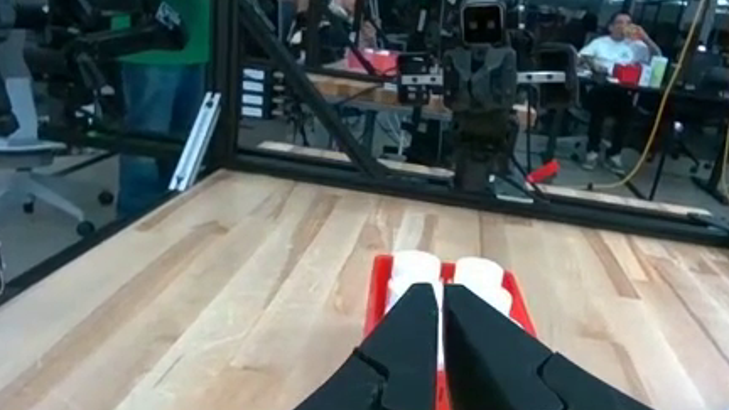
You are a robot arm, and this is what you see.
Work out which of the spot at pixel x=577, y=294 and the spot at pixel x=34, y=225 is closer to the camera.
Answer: the spot at pixel x=577, y=294
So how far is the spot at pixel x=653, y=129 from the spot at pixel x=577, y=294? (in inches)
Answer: about 138.4 in
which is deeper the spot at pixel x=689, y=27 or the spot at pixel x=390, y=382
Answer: the spot at pixel x=689, y=27
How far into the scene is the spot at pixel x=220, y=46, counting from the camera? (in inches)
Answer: about 29.4 in
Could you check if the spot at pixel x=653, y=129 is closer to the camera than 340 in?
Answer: yes
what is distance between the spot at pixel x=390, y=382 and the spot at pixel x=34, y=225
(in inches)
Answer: about 108.2 in
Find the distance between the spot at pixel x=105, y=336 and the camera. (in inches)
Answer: about 15.8 in
